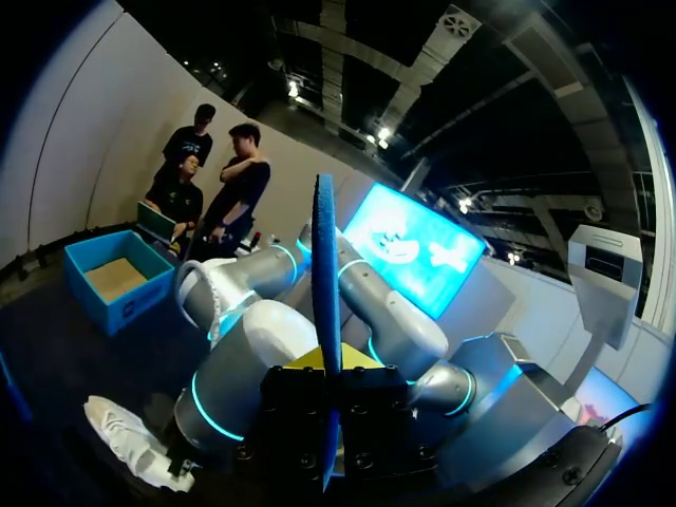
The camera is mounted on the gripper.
Give the depth of the point at (244,202) relative to the camera. (Unit: feet) 4.9
What's the range from the camera to the point at (473,263)? (Unit: feet) 4.3
Which one is farther, camera-wise: the point at (288,86) or the point at (205,116)? point at (288,86)
